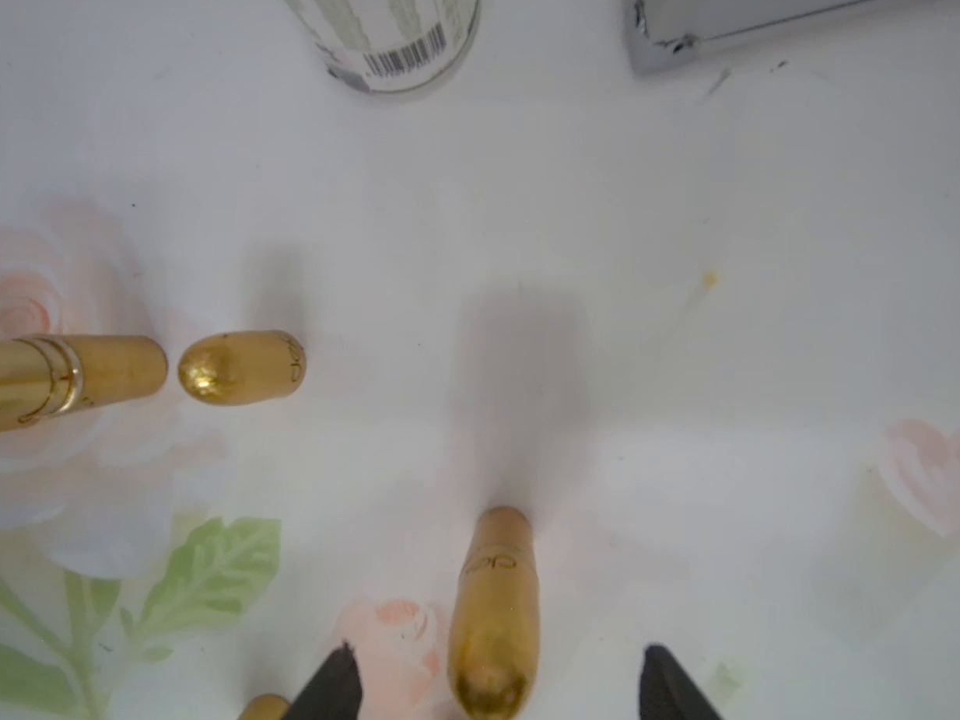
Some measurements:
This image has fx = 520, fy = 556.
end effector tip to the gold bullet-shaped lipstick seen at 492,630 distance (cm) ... 0.6
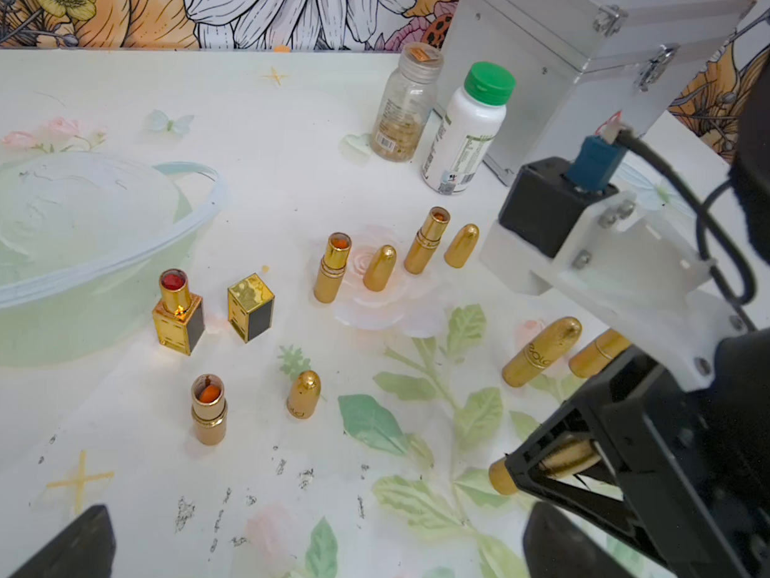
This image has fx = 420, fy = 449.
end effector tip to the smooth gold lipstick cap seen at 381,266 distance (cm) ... 24.7
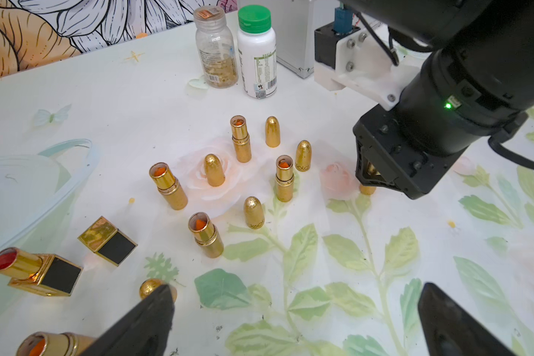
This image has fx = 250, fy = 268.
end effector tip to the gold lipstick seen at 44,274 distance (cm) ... 22.7
